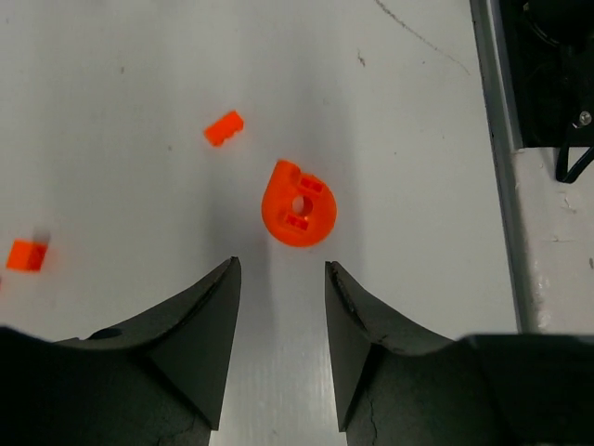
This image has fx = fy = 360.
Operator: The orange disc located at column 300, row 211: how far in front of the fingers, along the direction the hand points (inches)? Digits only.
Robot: 2.6
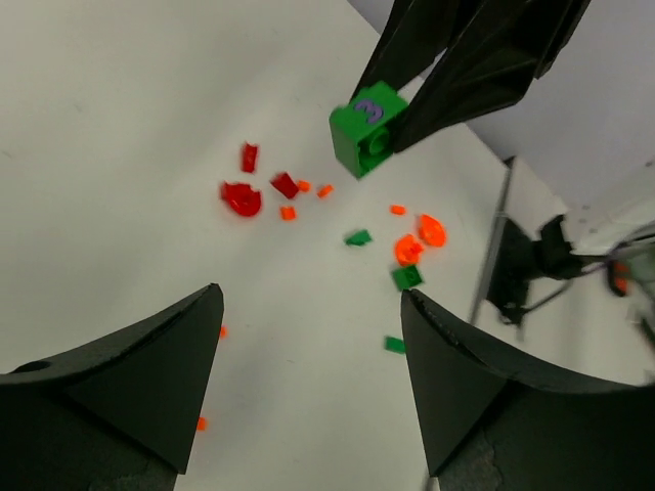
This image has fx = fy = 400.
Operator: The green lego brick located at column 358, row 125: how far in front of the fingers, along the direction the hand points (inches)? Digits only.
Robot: 2.8
